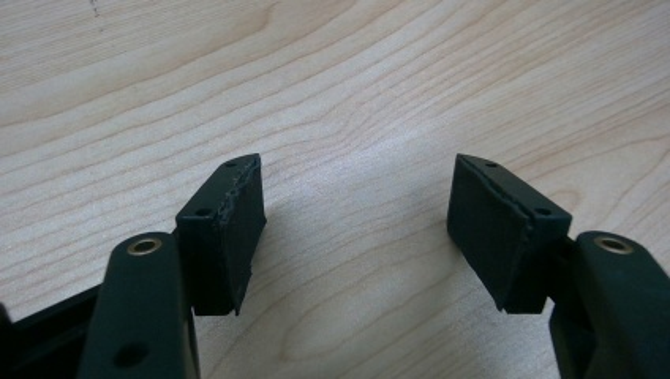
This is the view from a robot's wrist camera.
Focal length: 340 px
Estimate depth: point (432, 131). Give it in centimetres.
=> Somewhere near 12.4 cm.
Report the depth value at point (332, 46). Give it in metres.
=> I'd say 0.142 m.
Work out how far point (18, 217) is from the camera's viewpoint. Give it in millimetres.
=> Depth: 107 mm.
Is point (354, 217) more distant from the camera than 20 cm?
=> no
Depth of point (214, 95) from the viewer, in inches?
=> The camera is 5.1 in from point (214, 95).
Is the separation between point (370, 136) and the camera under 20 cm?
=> yes
